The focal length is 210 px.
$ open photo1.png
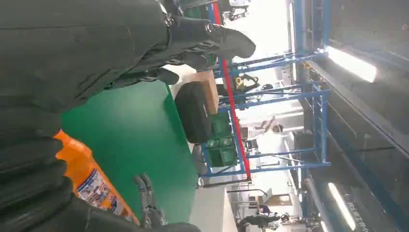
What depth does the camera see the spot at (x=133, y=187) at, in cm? Roughly 49.2 cm.
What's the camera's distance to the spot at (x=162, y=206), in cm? It's roughly 60.8 cm from the lens.
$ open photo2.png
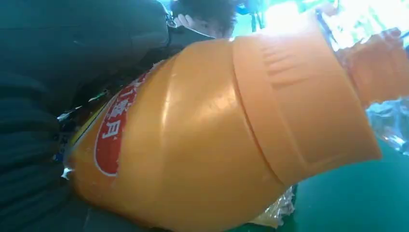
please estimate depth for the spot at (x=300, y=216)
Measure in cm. Roughly 19.5 cm.
